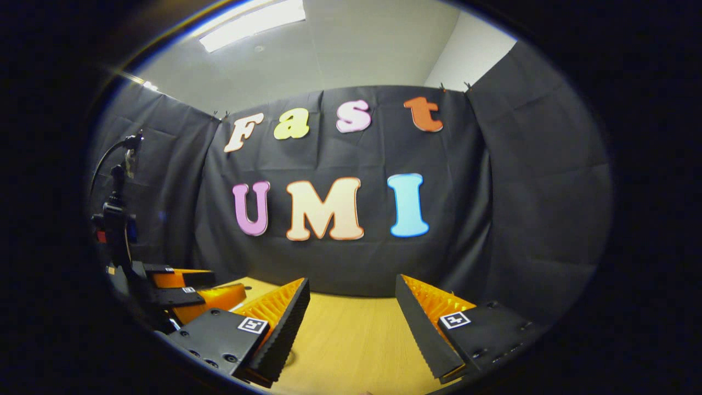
When the point at (273, 115) and the point at (327, 168) are compared by distance to the camera, the closer is the point at (327, 168).
When the point at (466, 204) and the point at (232, 129) are compared by distance to the camera, the closer is the point at (466, 204).
In the real scene, the point at (327, 168) and the point at (344, 248) are separated by 41 cm, point to point.
The range from the camera to the point at (344, 248) is 72 cm.
